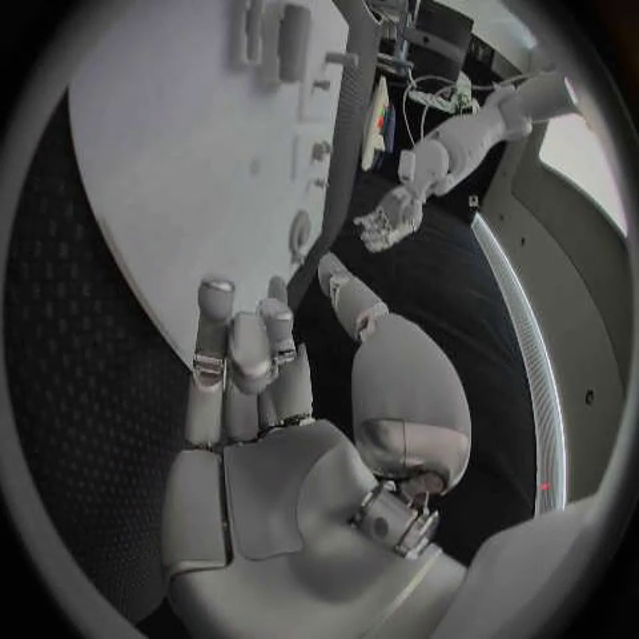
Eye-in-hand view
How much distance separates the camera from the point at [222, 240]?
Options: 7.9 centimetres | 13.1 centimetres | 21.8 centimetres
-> 13.1 centimetres
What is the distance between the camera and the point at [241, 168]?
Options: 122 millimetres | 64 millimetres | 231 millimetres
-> 122 millimetres
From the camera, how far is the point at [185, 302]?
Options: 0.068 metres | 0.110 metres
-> 0.110 metres
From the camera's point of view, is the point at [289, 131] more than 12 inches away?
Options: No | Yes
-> No
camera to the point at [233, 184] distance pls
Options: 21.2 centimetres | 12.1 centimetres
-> 12.1 centimetres
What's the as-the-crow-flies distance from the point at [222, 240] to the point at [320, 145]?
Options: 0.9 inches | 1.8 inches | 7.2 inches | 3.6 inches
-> 7.2 inches
